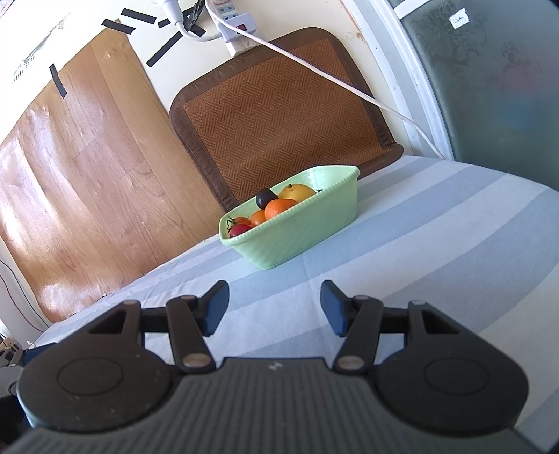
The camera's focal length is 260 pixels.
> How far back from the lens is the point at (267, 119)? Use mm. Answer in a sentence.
From the lens, the point at (267, 119) is about 475 mm away.
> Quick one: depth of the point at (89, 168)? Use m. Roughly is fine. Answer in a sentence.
From the viewpoint of this photo, the point at (89, 168) is 0.50 m away.
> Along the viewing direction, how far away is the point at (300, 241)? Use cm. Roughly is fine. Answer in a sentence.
The distance from the camera to the point at (300, 241) is 28 cm.
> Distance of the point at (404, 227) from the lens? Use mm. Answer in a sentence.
From where the picture was taken, the point at (404, 227) is about 223 mm away.
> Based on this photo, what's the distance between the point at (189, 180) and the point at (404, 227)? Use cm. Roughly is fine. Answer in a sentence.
As the crow flies, the point at (189, 180) to the point at (404, 227) is 43 cm.
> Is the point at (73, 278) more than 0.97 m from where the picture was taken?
No
